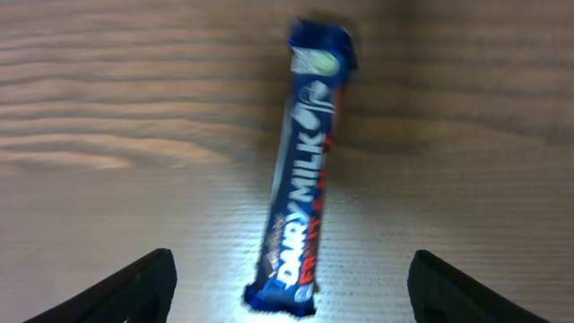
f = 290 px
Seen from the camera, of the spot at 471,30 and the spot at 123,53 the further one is the spot at 123,53.
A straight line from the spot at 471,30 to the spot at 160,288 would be 0.174 m long.
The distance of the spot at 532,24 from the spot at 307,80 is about 0.115 m.
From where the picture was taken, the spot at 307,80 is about 0.126 m away.
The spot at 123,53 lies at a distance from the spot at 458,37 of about 0.181 m.
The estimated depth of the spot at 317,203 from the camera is 0.134 m.
